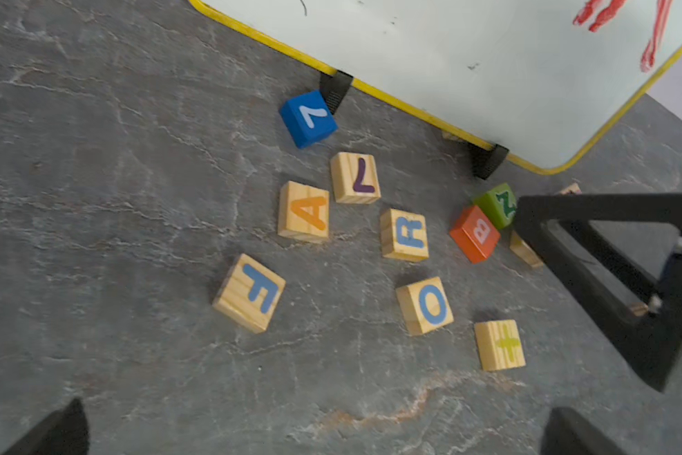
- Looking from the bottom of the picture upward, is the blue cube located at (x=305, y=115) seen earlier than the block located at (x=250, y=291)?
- No
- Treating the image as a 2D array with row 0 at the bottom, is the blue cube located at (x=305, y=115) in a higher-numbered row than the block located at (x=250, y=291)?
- Yes
